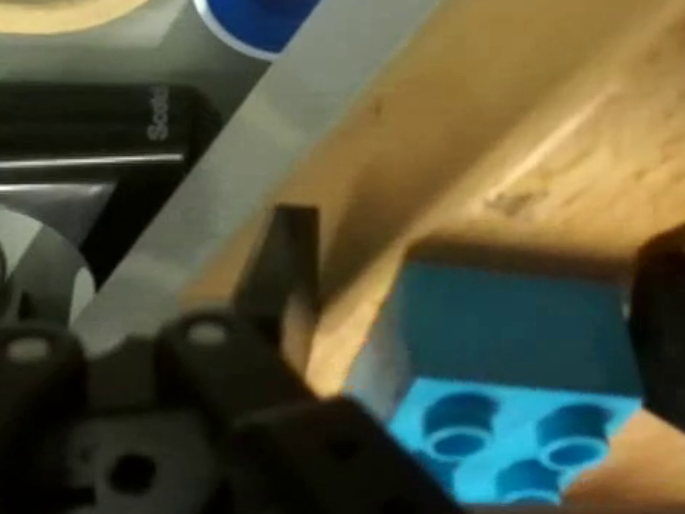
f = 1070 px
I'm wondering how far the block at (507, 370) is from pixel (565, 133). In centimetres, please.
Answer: 3.2
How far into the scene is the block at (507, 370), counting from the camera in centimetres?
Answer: 14.3
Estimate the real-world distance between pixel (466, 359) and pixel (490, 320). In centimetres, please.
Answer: 0.9
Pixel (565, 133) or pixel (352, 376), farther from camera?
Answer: pixel (352, 376)
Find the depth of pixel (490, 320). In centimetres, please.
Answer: 14.9
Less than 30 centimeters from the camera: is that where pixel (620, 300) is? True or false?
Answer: true
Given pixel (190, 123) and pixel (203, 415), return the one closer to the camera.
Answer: pixel (203, 415)
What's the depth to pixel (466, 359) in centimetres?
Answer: 14.3
